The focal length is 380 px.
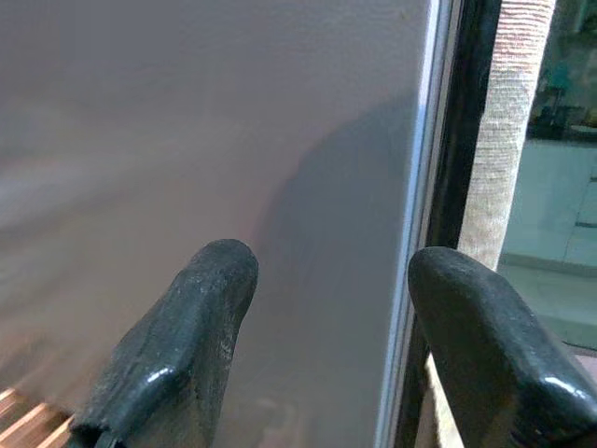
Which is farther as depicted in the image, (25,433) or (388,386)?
(25,433)

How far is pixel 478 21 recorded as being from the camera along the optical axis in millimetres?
142

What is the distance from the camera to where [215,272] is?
7.8 cm

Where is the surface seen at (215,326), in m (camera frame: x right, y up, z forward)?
(-0.015, -0.018, 0.068)

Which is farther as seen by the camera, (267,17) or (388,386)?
(388,386)

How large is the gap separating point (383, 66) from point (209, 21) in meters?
0.08

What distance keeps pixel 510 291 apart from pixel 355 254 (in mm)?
126

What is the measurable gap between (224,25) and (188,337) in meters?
0.16

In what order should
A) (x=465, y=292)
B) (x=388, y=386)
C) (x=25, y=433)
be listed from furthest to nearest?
(x=25, y=433), (x=388, y=386), (x=465, y=292)

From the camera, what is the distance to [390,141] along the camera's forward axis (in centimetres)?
16.8

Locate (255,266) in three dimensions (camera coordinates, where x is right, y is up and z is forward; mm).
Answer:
(-12, -11, 100)

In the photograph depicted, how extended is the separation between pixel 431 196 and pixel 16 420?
0.44 m

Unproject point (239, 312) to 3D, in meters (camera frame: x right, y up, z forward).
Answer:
(-0.014, -0.020, 0.087)

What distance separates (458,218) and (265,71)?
11.1 centimetres

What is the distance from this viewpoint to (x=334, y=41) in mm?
159

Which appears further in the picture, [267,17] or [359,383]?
[359,383]

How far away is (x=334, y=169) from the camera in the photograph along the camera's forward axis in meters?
0.18

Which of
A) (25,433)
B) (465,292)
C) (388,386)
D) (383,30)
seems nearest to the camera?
(465,292)

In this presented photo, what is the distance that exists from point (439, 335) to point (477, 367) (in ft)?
0.06

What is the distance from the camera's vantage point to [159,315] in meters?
0.06

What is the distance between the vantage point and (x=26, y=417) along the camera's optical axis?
375mm

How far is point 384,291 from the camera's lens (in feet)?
0.66

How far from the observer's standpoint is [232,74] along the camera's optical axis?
0.18 meters
